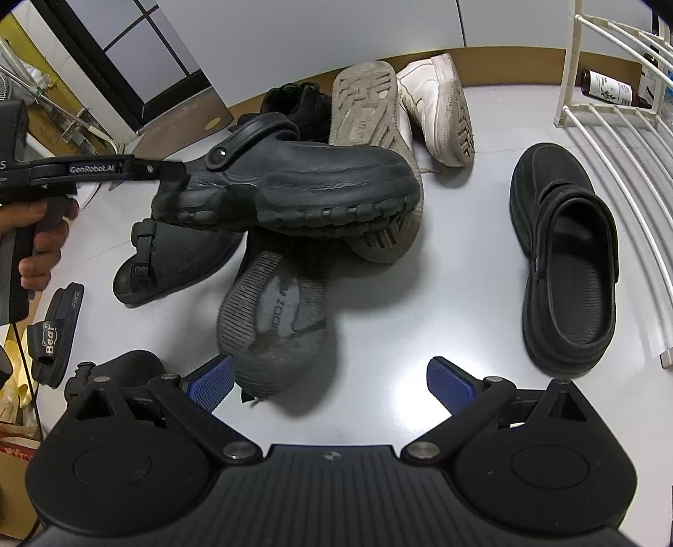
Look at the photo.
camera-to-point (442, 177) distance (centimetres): 40
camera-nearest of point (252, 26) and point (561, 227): point (561, 227)
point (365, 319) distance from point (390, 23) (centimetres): 49
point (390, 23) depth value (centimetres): 39
